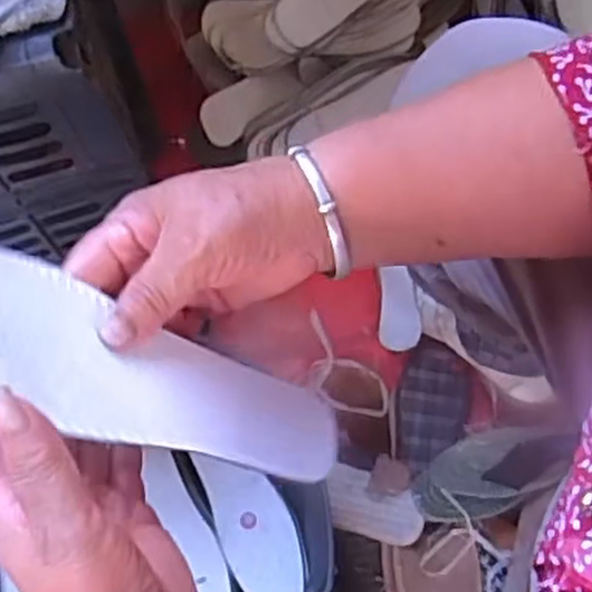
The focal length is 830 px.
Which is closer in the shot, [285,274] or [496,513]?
[285,274]

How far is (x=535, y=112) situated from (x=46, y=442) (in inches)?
9.89

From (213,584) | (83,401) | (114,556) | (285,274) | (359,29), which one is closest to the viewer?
(114,556)

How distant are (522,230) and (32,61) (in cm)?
27.0

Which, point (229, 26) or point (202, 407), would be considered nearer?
point (202, 407)

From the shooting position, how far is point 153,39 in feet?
3.469

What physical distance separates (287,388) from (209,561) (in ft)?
1.327

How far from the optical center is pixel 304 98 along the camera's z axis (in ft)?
3.067

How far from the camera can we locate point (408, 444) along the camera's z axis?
0.816m

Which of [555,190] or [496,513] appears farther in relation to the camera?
[496,513]

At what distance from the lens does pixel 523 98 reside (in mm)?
381

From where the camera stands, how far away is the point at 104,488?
14.66 inches

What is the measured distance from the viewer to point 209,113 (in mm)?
910

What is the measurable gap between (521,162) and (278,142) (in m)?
0.566

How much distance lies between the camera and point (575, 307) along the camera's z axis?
0.455 m

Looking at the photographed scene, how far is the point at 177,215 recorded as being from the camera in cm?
36.0

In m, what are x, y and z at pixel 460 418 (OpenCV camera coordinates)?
(0.170, 0.126, 0.832)

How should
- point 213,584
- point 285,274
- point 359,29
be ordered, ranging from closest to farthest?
1. point 285,274
2. point 213,584
3. point 359,29

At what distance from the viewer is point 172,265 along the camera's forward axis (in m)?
0.354

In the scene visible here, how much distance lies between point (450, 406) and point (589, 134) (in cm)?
51.3

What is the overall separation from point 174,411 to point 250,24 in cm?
69.2

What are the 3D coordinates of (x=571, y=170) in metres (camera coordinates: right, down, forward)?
(0.123, -0.056, 0.369)

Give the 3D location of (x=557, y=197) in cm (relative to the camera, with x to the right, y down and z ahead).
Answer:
(12.0, -4.5, 37.6)
